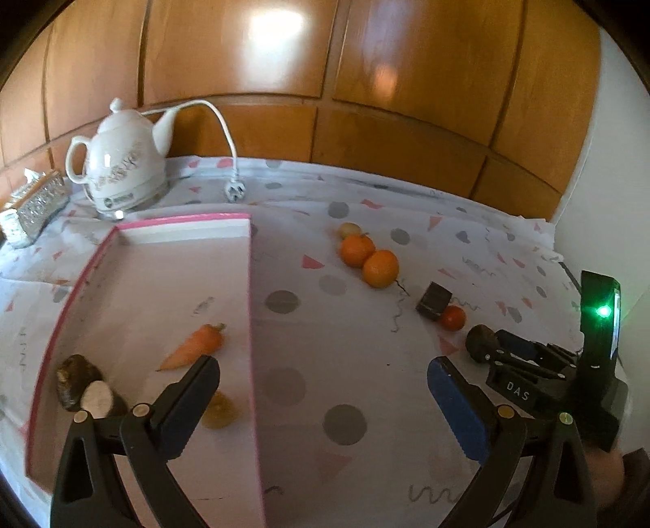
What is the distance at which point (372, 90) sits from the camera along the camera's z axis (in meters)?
0.350

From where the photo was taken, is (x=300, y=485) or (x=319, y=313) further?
(x=319, y=313)

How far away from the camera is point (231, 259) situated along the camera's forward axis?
0.250 metres

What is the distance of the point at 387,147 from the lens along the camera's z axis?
0.435m

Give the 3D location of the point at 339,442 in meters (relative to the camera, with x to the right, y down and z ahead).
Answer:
(0.011, 0.106, 0.142)

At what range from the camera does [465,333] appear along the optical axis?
0.236 metres

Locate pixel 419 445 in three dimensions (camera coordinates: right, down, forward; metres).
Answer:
(0.070, 0.119, 0.144)

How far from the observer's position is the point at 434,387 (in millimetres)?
94

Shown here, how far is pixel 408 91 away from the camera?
0.346m

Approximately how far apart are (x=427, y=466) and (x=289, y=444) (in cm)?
10.1

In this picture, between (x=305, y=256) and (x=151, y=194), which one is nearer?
(x=305, y=256)

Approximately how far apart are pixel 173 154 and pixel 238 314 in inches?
16.70

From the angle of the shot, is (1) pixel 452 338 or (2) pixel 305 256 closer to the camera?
(1) pixel 452 338

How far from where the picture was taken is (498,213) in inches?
20.04

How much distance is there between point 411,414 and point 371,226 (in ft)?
0.860

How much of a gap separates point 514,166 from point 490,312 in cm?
45.6

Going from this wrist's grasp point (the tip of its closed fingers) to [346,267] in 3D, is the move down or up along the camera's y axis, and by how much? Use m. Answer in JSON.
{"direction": "up", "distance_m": 0.053}

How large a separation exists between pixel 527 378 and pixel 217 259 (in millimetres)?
298

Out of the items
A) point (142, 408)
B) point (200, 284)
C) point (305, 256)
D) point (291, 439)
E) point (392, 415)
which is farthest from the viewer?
point (305, 256)

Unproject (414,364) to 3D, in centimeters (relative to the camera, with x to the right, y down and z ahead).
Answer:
(8.0, 7.1, 20.0)

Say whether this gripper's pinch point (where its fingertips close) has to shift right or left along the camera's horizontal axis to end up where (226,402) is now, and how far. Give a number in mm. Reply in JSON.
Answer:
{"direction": "left", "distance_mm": 58}

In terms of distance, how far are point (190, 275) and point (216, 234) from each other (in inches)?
2.66

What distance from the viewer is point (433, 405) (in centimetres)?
17.1

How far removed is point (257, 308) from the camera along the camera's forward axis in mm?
213

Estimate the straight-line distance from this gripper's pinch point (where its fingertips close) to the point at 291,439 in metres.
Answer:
0.071

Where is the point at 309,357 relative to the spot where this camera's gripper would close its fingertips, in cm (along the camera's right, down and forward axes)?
(-1.0, 2.3, 5.8)

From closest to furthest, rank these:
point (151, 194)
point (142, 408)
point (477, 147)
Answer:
point (142, 408) < point (151, 194) < point (477, 147)
